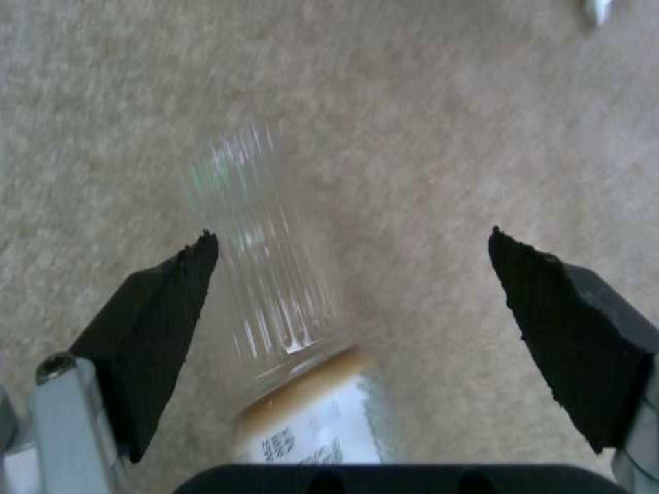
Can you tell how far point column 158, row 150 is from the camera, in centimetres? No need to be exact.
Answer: 17
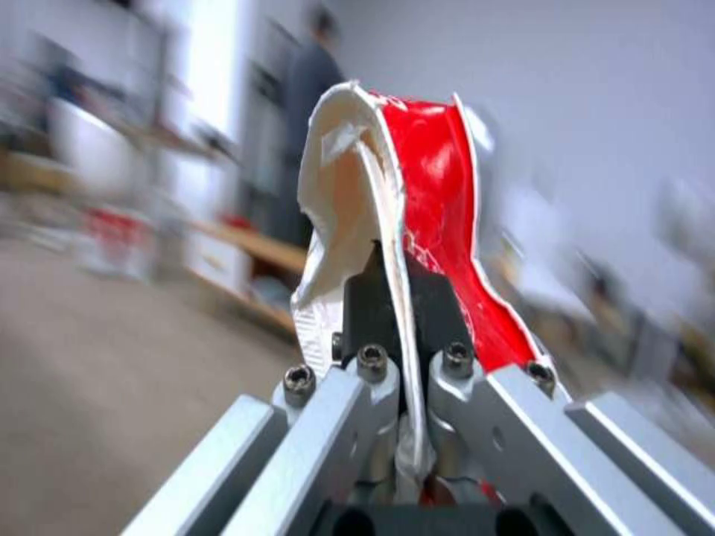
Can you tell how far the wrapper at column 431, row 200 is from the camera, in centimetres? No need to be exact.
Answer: 15
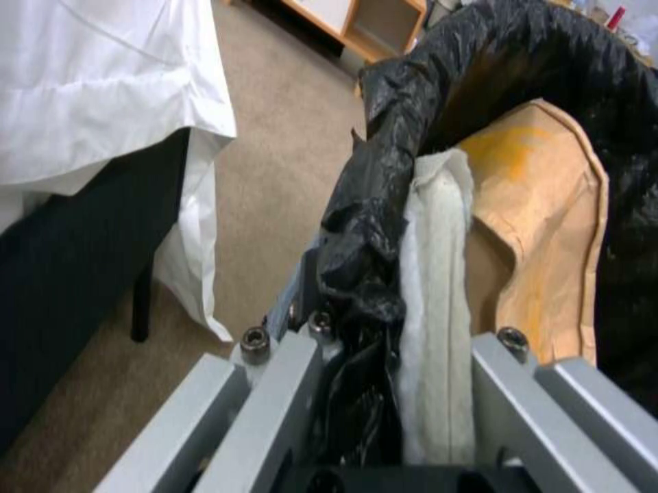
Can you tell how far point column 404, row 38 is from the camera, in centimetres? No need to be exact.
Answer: 164
